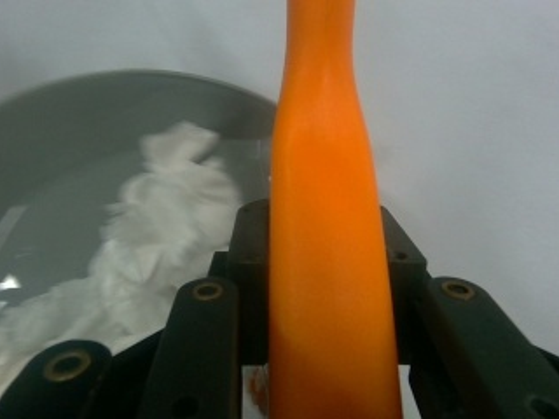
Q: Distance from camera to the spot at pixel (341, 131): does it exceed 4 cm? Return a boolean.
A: True
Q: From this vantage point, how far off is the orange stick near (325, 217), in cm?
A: 7.8 cm from the camera.
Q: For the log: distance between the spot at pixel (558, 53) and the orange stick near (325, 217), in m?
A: Just about 0.166 m.
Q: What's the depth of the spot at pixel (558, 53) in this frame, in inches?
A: The spot at pixel (558, 53) sits about 6.8 in away.
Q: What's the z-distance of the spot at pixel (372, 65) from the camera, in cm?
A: Around 18.4 cm.
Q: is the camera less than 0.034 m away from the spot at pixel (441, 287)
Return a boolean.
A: False
